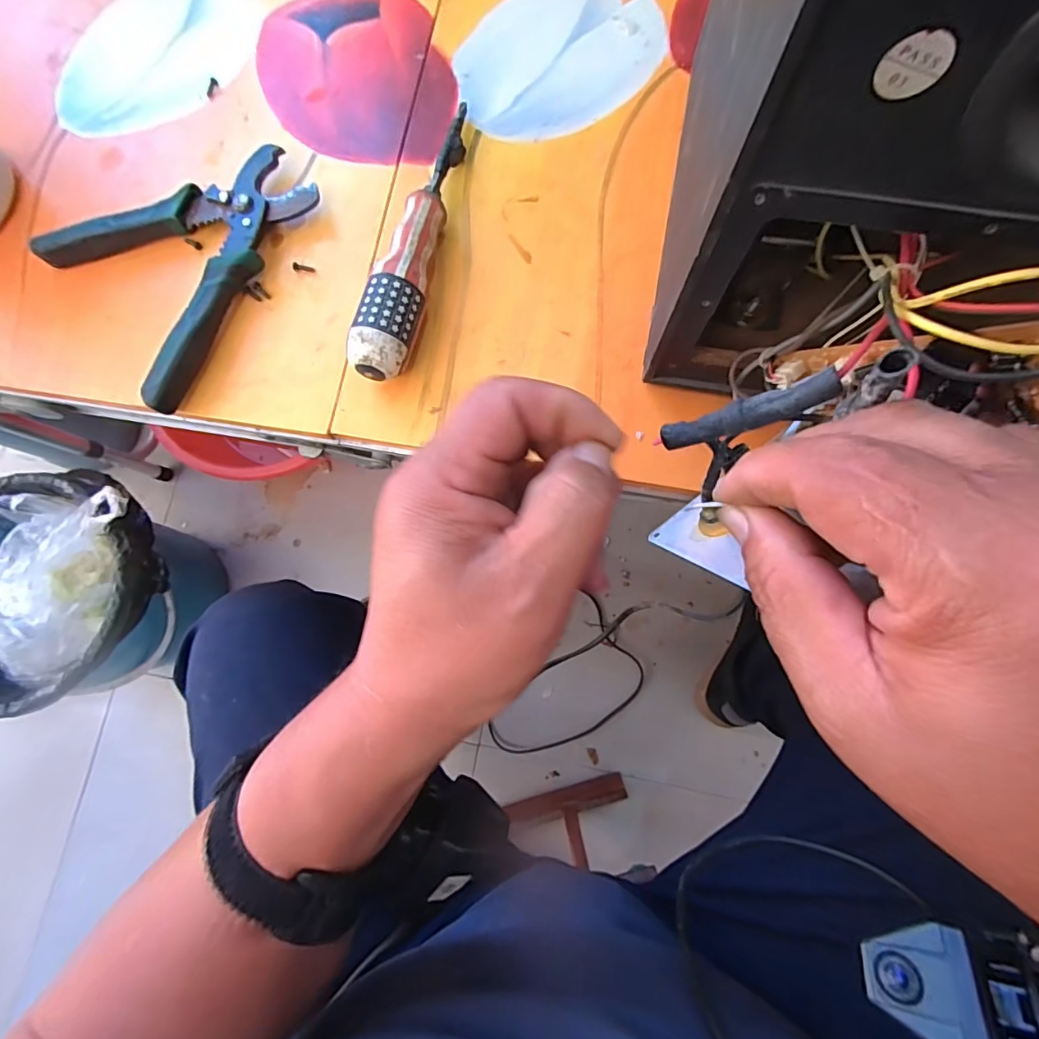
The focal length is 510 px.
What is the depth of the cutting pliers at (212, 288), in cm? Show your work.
Edges: (30, 246), (318, 191)
Actual size parallel to the image plane ~ 17.8 cm
Apparent size = sqrt((318 - 30)**2 + (246 - 191)**2) = 293 px
Depth = focal length * actual size / apparent size = 510 * 17.8 / 293 = 31.0 cm
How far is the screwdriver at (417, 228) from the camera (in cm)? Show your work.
Edges: (465, 102), (365, 378)
Actual size parallel to the image plane ~ 16.7 cm
Apparent size = sqrt((465 - 365)**2 + (378 - 102)**2) = 294 px
Depth = focal length * actual size / apparent size = 510 * 16.7 / 294 = 29.0 cm
